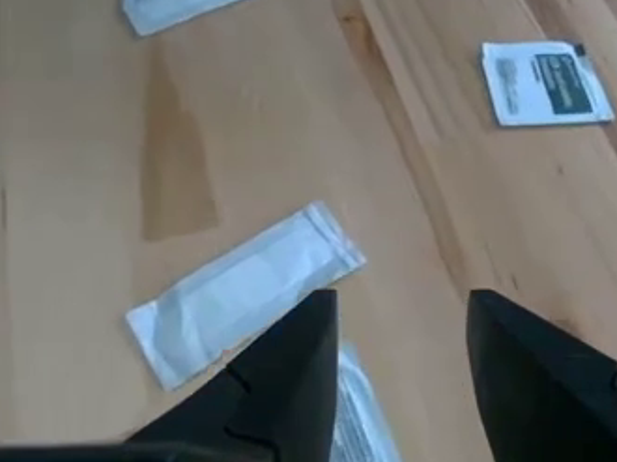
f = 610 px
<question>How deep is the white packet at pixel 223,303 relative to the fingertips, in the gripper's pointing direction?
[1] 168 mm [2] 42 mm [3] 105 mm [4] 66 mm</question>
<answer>[3]</answer>
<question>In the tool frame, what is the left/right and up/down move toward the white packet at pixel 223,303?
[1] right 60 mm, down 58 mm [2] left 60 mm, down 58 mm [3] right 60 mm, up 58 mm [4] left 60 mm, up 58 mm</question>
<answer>[2]</answer>
